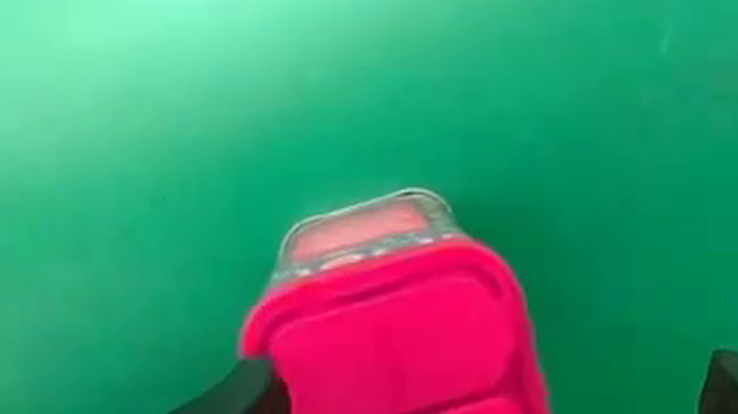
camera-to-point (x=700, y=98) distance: 20 cm
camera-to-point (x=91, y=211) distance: 20 cm
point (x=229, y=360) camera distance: 20 cm
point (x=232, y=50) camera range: 19 cm
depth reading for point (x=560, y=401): 21 cm
